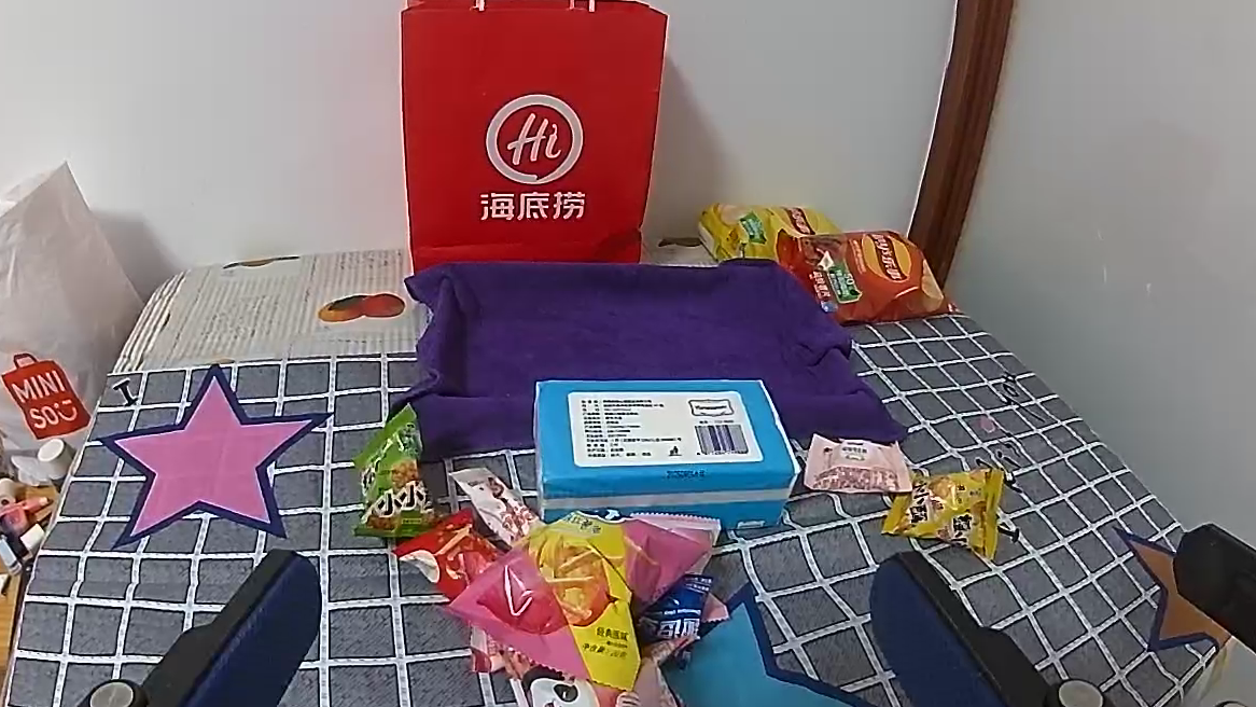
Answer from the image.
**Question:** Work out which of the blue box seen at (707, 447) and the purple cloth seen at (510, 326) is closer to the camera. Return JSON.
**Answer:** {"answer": "blue box"}

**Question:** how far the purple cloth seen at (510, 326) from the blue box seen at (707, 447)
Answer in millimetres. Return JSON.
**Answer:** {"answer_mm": 251}

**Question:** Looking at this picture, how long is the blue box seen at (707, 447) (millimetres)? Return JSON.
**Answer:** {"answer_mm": 158}

